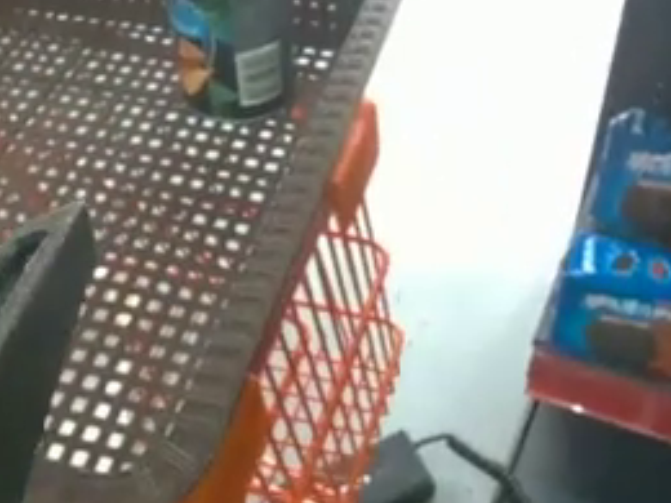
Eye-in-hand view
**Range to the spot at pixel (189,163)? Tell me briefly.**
That's 0.445 metres.

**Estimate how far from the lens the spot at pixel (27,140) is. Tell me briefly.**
0.466 metres, roughly.

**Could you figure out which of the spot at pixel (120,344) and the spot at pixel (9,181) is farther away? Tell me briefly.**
I'd go with the spot at pixel (9,181).

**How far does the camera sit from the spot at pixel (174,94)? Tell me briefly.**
0.480 metres or so.

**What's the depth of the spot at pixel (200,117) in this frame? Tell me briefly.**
The camera is 0.466 metres from the spot at pixel (200,117).

